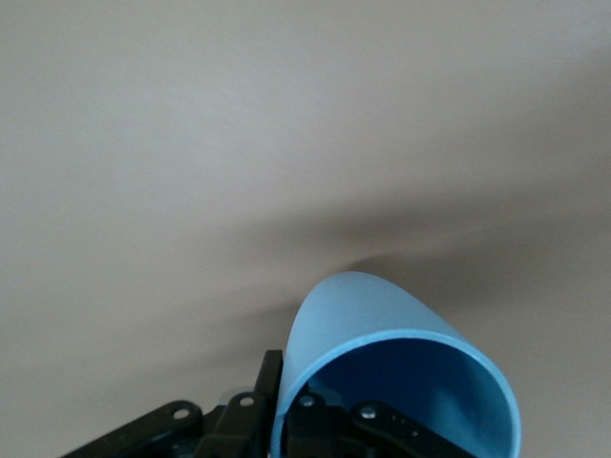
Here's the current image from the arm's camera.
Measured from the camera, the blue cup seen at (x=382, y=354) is 22.2 cm away.
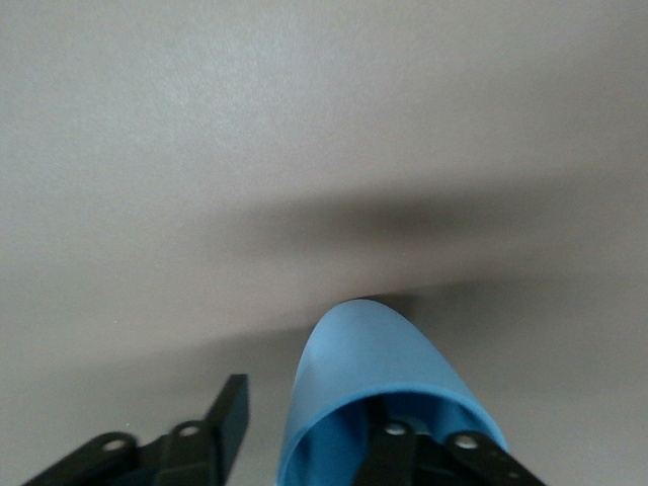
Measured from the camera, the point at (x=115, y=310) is 22.1 cm away.
